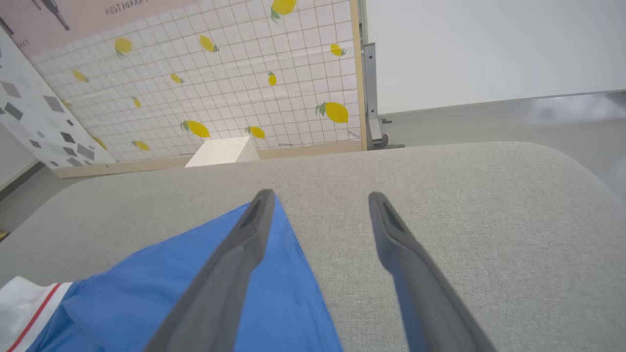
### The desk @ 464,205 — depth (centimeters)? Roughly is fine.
30

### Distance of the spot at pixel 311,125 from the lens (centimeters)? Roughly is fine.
95

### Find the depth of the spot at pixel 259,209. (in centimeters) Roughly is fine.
10

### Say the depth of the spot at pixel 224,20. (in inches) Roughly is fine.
29

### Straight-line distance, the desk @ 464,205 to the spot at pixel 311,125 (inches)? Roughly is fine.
28

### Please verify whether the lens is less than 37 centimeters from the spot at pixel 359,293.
Yes.

